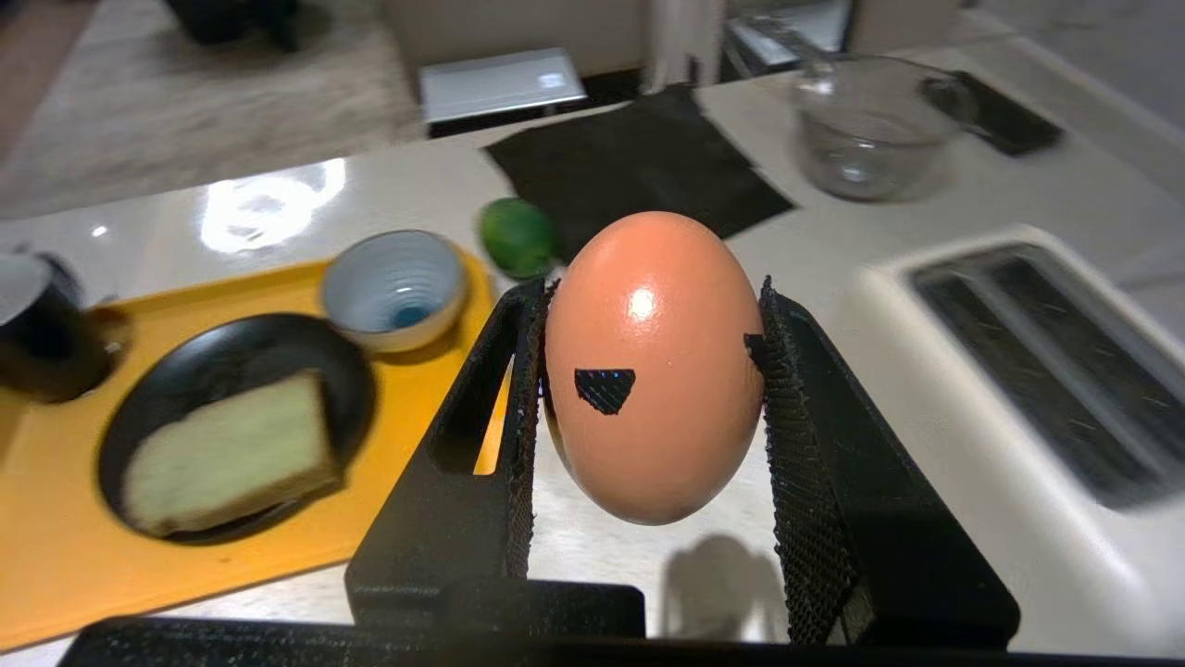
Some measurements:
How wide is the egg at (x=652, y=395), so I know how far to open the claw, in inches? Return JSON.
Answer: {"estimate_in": 1.4}
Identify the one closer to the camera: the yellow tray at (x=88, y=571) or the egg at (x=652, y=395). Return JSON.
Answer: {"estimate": "egg"}
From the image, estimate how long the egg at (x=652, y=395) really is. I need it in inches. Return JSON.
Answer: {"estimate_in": 2.2}
